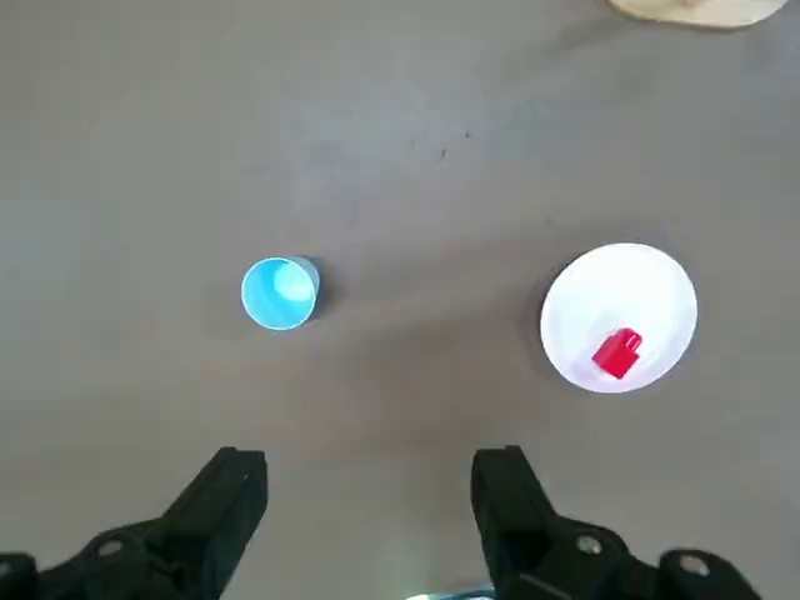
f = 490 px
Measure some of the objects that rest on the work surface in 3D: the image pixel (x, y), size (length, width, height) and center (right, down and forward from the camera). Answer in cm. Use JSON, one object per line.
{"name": "white plate", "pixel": [606, 289], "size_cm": [18.1, 17.9, 1.7], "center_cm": [26.0, 2.3, 57.5]}
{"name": "blue cup", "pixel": [280, 294], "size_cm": [8.1, 7.6, 6.3], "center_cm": [-12.8, -1.1, 55.2]}

